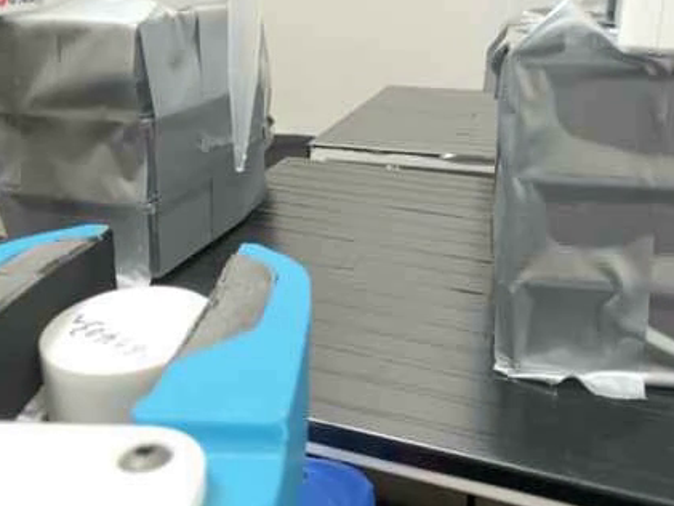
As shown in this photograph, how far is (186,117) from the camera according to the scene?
0.30 m

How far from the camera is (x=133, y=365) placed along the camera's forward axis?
0.357ft

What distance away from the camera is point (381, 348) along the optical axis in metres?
0.26

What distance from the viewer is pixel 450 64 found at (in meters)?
0.98

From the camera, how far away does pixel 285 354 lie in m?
0.09

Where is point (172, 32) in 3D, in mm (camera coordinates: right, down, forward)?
(-67, -90, 283)

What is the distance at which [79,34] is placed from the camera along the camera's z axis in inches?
10.72

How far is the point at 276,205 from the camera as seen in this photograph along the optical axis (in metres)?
0.38

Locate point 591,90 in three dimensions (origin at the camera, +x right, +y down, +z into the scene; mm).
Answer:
(73, -47, 196)

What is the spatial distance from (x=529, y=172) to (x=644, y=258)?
45 mm

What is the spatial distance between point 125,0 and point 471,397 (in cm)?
19.9

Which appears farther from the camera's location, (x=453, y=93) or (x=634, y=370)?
(x=453, y=93)

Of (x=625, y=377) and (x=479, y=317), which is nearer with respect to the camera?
(x=625, y=377)

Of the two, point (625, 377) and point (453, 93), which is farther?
point (453, 93)

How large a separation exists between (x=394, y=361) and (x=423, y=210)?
5.60 inches

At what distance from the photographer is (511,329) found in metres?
0.23

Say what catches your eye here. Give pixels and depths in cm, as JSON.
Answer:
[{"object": "round white cap", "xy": [108, 343], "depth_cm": 11.4}]
